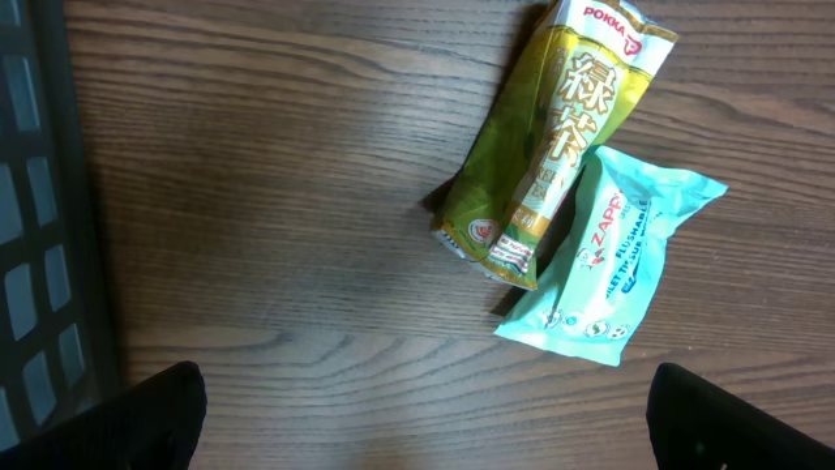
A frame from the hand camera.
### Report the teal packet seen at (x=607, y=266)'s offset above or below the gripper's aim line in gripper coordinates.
down 1.5 inches

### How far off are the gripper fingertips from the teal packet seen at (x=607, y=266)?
about 6.3 inches

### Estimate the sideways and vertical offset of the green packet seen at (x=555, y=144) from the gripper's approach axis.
right 2.2 inches, then up 1.2 inches

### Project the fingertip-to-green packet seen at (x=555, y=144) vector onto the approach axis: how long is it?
about 4.0 inches

